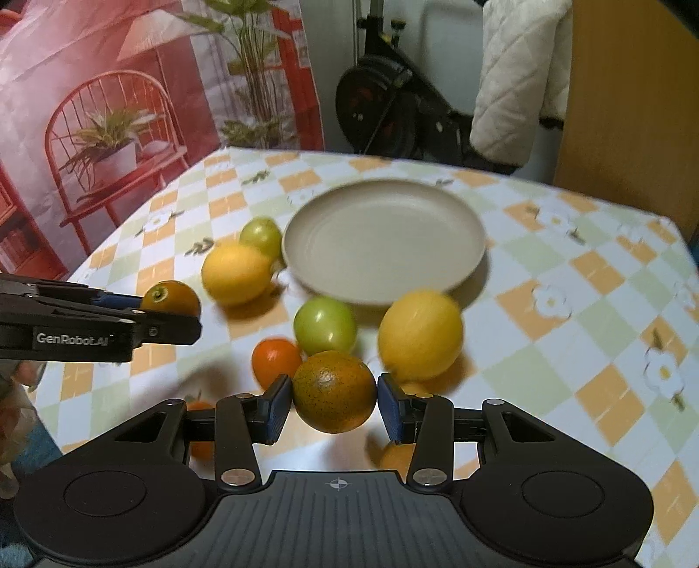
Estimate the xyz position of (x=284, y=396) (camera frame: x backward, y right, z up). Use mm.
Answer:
(-122, -20, -35)

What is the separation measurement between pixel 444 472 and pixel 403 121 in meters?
1.281

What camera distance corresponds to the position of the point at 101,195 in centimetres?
75.7

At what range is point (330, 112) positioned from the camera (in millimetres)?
1376

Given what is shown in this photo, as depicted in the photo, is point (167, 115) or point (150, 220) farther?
point (167, 115)

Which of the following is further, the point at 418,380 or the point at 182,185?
the point at 182,185

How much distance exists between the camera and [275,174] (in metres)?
0.482

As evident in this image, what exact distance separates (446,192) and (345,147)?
1.341m

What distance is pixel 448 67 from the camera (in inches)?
40.65

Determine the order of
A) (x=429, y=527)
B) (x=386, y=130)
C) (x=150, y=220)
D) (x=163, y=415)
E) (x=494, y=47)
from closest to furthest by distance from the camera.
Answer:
(x=429, y=527) < (x=163, y=415) < (x=150, y=220) < (x=494, y=47) < (x=386, y=130)

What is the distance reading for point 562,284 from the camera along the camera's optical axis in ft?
0.855

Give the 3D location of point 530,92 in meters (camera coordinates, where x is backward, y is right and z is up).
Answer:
(-0.507, 0.429, 0.469)

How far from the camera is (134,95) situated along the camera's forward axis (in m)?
0.653

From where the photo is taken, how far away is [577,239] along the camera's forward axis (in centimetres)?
29.8

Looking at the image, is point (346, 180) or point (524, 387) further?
point (346, 180)

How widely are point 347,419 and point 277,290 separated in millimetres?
195

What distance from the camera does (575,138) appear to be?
412 mm

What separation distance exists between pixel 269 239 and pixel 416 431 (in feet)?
0.831

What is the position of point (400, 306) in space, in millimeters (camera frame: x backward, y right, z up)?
(-212, 43, -1)

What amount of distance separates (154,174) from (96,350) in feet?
3.173

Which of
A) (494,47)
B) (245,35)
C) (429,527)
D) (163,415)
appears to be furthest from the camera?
(245,35)

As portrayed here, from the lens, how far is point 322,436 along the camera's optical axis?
8.31 inches

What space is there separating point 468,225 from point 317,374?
249 millimetres
